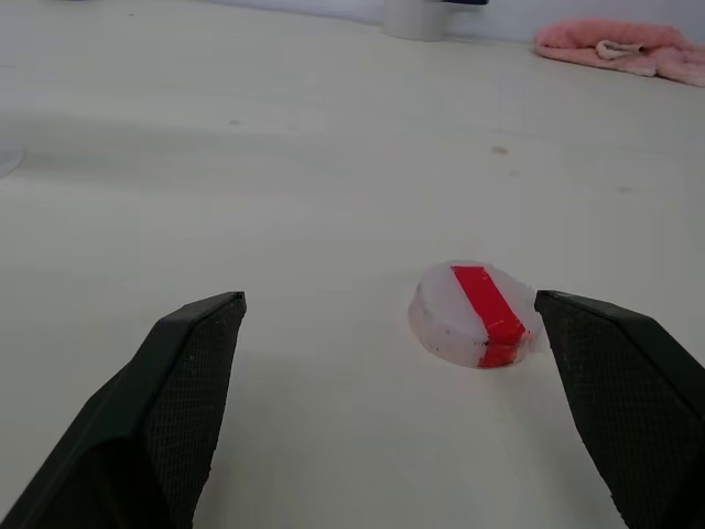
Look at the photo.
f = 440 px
Between the point at <62, 455> and the cap near <476, 313>, the one lying at greater depth is the cap near <476, 313>.
Between the point at <467, 327> and the point at <614, 32>, the nearer to the camera turns out to be the point at <467, 327>.
Going straight from the point at <499, 147> to the cap near <476, 313> covers 18.2 cm.
Looking at the point at <470, 387> and the point at <173, 382>, the camera sits closer to the point at <173, 382>.
The point at <62, 455> and the point at <670, 69> sit about 68.0 cm from each other.
The point at <499, 147> sits 28.4 cm from the camera.
From where the picture was taken, the point at <670, 69> is about 51.8 cm away.
